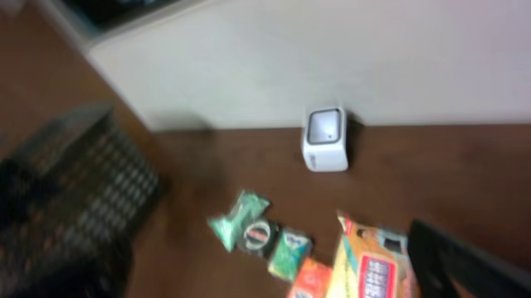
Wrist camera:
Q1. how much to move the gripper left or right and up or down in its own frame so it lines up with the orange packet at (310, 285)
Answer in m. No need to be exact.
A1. It's 0.07 metres right and 0.28 metres down in the gripper's frame.

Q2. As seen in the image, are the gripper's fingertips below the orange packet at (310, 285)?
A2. No.

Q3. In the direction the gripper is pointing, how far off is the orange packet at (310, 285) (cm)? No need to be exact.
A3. 20 centimetres or so.

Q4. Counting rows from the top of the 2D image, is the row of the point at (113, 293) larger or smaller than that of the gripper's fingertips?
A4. The row number is larger for the point at (113, 293).

